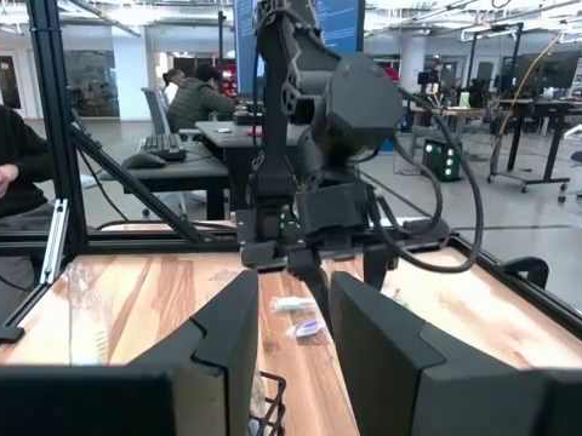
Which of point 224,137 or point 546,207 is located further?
point 546,207

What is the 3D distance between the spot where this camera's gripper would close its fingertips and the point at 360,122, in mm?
231

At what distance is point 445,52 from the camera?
5.14 meters

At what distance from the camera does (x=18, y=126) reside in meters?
1.41

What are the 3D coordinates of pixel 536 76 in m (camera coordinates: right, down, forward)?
(2.590, -1.497, 4.383)

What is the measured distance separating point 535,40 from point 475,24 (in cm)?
72.0

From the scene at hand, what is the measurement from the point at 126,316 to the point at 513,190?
4.98 m

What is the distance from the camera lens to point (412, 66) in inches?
202.70

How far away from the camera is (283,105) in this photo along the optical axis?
0.42 meters

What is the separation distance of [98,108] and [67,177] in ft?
14.78

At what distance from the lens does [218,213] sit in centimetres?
121.0

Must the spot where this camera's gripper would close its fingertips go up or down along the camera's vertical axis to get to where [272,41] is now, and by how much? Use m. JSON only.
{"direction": "up", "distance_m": 0.269}

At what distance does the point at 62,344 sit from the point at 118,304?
10.2 centimetres

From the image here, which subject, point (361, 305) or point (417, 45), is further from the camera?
point (417, 45)

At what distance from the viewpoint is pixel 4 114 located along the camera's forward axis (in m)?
1.36

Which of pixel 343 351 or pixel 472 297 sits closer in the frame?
pixel 343 351

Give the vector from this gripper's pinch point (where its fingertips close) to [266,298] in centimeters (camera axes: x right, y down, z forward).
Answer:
(-3.9, 10.1, 47.7)

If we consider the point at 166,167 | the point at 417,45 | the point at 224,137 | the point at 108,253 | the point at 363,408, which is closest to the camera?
the point at 363,408

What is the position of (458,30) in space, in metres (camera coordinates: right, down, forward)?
(2.062, -2.315, 5.033)

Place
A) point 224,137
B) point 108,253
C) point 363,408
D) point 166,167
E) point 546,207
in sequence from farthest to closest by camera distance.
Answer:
1. point 546,207
2. point 224,137
3. point 166,167
4. point 108,253
5. point 363,408

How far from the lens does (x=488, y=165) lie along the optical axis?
5.29 meters

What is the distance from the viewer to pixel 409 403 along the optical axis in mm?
63

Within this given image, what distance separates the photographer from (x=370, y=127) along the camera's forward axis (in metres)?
0.32

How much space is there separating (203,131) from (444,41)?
15.607 feet

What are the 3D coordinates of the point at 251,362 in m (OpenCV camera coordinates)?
(-0.009, 0.032, 0.087)

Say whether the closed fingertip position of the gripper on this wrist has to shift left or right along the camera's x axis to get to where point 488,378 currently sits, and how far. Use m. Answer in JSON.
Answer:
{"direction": "right", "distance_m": 0.021}

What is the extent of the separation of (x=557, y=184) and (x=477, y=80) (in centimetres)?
155.5
